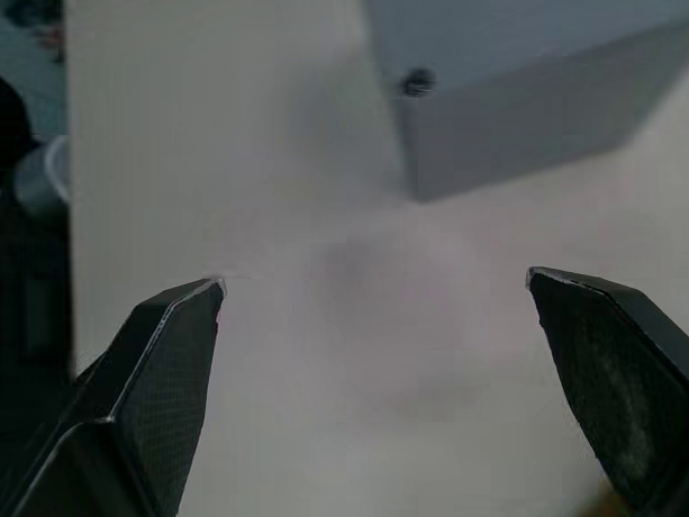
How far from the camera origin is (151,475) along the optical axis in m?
0.064

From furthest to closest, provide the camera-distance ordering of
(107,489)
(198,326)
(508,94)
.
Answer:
(508,94)
(198,326)
(107,489)

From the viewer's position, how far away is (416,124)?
12.1 cm

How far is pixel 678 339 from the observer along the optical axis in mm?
64

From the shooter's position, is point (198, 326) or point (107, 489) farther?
point (198, 326)

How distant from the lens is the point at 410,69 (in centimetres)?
11.1

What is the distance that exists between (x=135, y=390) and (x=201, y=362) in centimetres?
2.5

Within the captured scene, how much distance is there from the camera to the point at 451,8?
114 millimetres

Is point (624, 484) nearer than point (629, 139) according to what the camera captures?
Yes

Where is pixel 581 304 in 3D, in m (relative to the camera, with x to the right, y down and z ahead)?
(0.043, 0.008, 0.079)

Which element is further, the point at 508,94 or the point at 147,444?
the point at 508,94

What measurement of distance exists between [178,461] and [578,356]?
73mm

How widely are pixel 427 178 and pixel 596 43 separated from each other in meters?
0.060

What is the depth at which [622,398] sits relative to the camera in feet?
0.229

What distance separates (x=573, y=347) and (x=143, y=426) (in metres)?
0.075

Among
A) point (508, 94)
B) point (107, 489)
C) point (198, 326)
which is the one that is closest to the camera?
point (107, 489)

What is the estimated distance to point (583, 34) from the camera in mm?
103

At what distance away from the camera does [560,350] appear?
0.088 m

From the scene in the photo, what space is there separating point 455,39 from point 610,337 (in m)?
0.081

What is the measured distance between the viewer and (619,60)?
10.8 cm

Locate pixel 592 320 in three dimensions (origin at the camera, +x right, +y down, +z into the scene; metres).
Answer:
(0.043, 0.011, 0.076)

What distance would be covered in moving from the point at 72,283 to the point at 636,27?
0.781 feet

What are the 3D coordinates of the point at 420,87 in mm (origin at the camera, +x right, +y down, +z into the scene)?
(19, -43, 110)
